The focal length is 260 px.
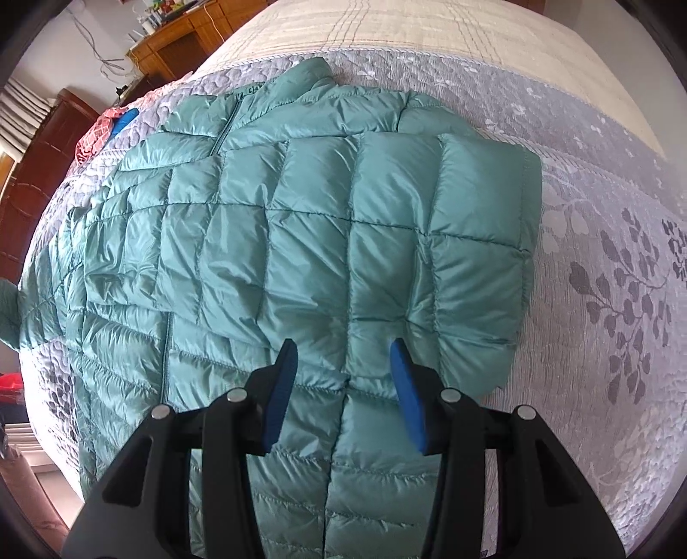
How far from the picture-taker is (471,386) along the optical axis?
0.126 metres

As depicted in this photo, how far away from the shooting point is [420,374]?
0.296ft

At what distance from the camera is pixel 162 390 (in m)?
0.159

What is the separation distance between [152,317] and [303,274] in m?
0.139

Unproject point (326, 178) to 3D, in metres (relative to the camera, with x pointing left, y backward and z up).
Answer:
(0.009, -0.154, 0.065)

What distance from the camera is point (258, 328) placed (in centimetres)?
15.2

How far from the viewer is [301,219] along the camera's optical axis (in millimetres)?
154

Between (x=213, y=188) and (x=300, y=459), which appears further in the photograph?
(x=213, y=188)

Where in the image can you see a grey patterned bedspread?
(601, 279)

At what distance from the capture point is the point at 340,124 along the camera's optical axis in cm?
17.0

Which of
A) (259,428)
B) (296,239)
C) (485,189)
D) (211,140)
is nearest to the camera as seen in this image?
(259,428)

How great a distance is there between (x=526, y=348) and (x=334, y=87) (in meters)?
0.260

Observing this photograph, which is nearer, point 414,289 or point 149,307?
point 414,289

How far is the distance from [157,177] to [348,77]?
0.721 ft

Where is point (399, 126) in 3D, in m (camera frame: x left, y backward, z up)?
(-0.041, -0.163, 0.113)

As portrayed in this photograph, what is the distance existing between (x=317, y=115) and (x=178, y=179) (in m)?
0.126

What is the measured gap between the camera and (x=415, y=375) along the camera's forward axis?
9.0 cm

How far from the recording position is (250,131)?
0.192 meters
